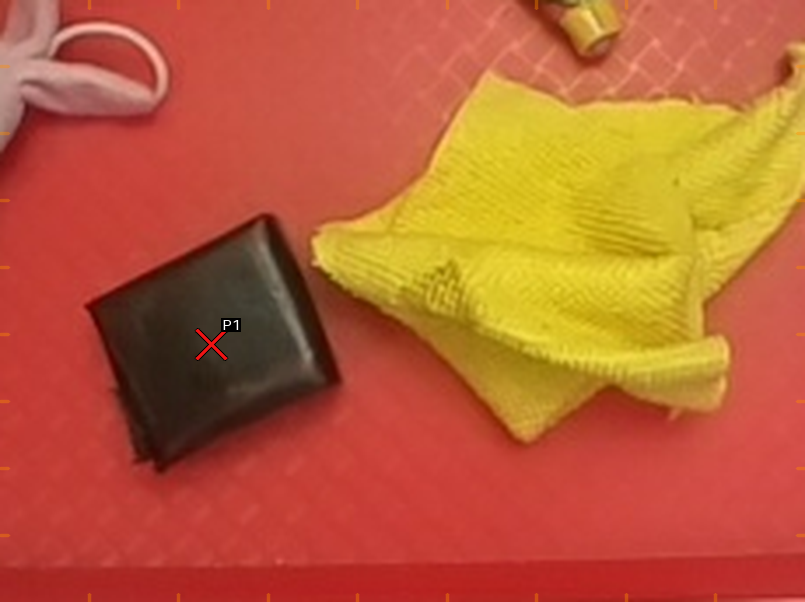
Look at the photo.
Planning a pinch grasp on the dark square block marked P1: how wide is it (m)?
About 0.047m
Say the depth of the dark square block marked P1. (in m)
About 0.255m
